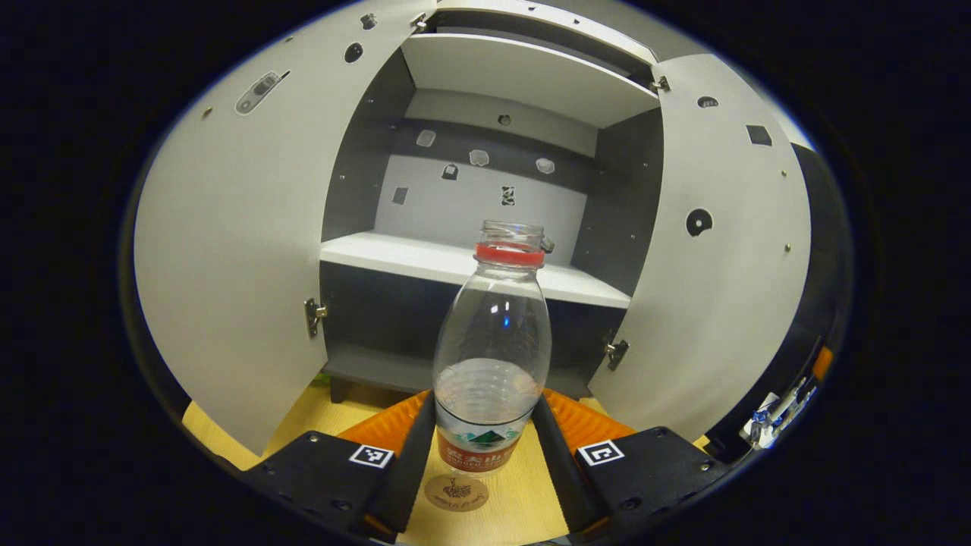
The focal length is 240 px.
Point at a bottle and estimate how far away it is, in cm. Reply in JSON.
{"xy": [490, 368], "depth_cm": 9.7}
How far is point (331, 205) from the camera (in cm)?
28.4
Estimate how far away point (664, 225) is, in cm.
28.5
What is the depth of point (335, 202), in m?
0.29
